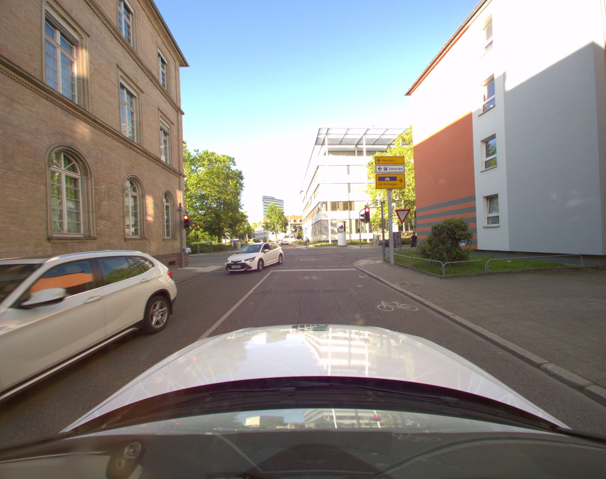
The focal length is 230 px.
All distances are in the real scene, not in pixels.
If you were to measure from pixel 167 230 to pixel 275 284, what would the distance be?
9.66 m

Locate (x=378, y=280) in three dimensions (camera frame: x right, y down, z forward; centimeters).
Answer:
(268, 157, 851)

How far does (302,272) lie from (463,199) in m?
9.86

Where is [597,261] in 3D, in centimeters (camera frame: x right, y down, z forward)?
(951, 74, 742)

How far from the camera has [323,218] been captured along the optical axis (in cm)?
4710

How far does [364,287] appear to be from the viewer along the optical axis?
731 centimetres

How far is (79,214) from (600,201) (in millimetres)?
17102

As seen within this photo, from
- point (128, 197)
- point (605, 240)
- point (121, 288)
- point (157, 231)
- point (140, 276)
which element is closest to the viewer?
point (121, 288)

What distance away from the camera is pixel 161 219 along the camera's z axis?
12.3 m

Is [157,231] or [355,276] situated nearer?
[355,276]

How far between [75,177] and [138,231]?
3581 mm

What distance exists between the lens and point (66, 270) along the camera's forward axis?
294 cm

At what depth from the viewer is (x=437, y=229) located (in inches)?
347

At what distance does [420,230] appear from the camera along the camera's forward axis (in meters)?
16.8

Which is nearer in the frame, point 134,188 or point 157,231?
point 134,188

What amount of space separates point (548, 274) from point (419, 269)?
359 cm

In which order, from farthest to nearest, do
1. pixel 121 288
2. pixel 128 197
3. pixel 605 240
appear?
pixel 128 197 > pixel 605 240 > pixel 121 288

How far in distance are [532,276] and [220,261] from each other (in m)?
18.3

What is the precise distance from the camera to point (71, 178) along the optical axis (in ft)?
25.0

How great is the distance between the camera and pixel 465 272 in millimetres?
7650

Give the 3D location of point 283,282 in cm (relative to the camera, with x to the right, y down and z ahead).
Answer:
(-83, 157, 811)

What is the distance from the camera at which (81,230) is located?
7.70 metres

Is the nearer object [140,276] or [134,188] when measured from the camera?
[140,276]
